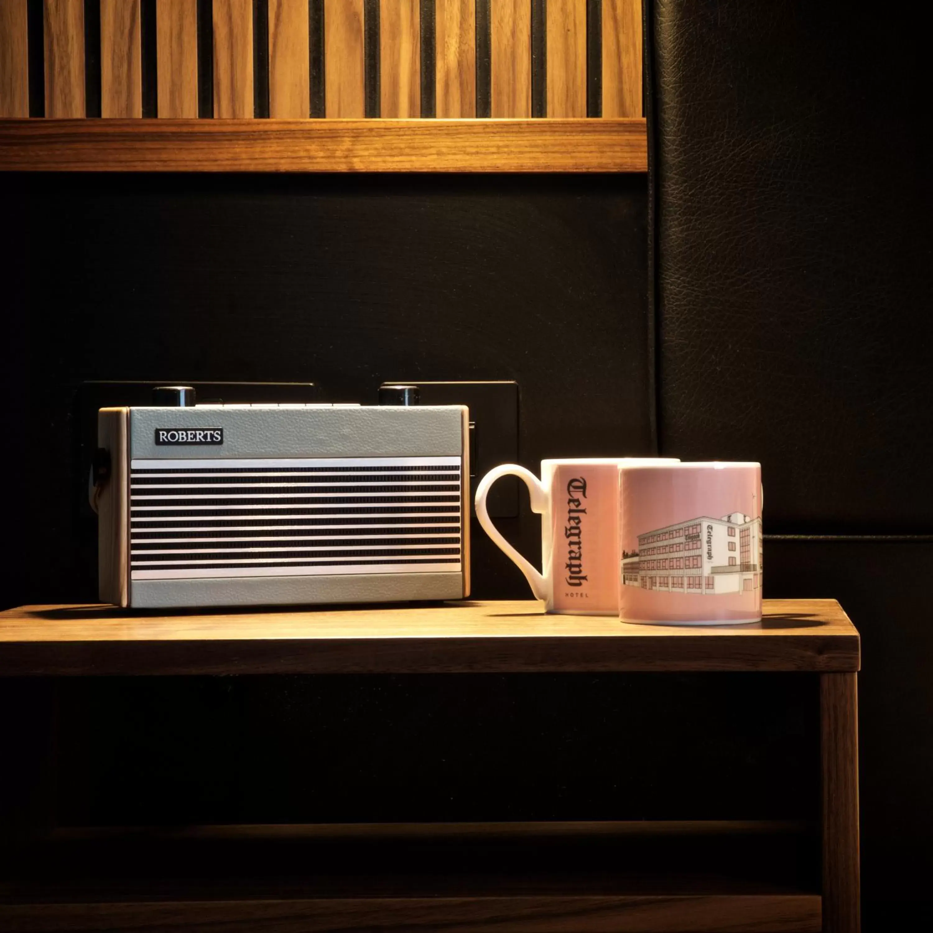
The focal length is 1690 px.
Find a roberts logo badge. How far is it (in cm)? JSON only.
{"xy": [189, 436], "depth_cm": 99.3}
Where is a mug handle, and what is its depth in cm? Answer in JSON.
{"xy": [494, 532], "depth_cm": 101.6}
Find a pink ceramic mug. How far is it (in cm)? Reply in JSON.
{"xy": [569, 532], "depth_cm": 100.2}
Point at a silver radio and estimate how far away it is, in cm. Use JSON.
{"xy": [282, 504], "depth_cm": 100.3}
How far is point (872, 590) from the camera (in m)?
1.101
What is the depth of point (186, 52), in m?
1.154
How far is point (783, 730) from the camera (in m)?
1.133
